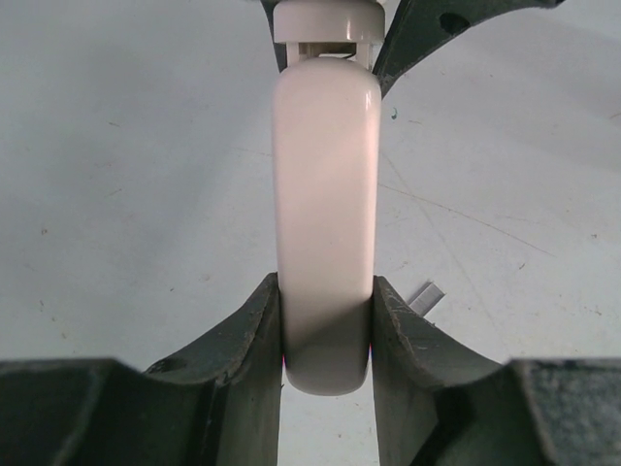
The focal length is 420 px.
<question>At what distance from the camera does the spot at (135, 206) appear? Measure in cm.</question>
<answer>33.6</answer>
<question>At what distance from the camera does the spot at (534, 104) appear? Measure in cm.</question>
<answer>34.9</answer>
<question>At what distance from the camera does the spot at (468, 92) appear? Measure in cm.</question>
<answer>35.7</answer>
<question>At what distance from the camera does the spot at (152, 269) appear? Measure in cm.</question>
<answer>31.5</answer>
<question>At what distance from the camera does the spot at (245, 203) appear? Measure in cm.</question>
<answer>33.1</answer>
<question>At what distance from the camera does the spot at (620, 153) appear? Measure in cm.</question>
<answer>32.6</answer>
